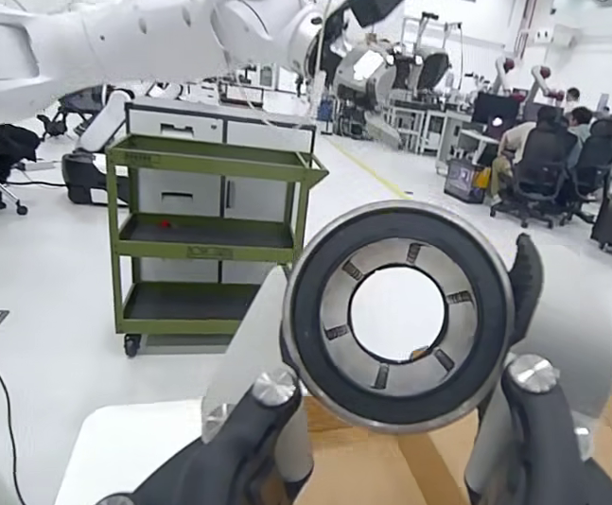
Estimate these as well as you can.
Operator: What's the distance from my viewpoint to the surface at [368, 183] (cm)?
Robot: The camera is 420.3 centimeters from the surface at [368, 183].
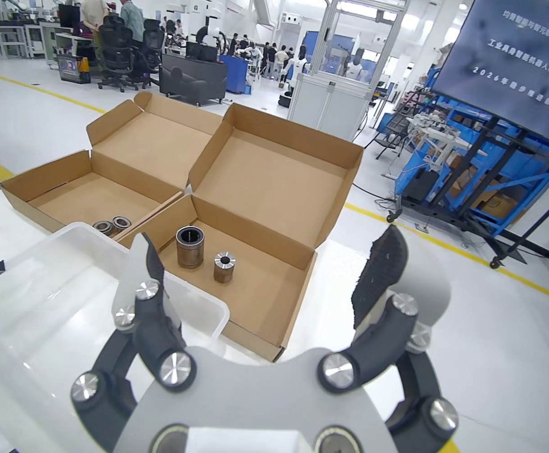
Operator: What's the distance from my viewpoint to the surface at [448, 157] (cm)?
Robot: The camera is 206.5 centimeters from the surface at [448, 157].
